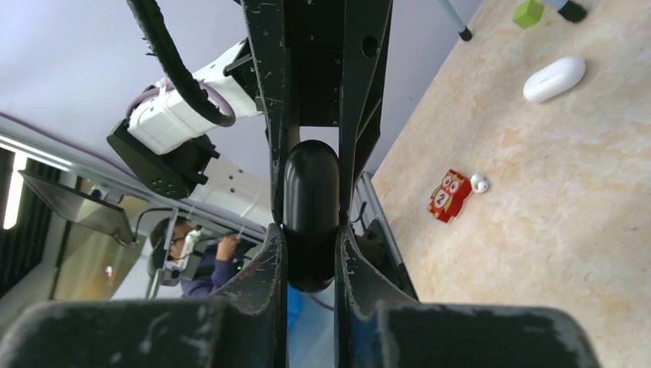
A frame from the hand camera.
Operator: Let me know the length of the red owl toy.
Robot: Maybe 0.070 m.
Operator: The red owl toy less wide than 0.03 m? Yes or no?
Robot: No
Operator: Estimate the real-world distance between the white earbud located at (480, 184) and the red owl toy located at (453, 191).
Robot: Somewhere around 0.042 m.
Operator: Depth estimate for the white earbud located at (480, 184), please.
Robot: Roughly 0.428 m.
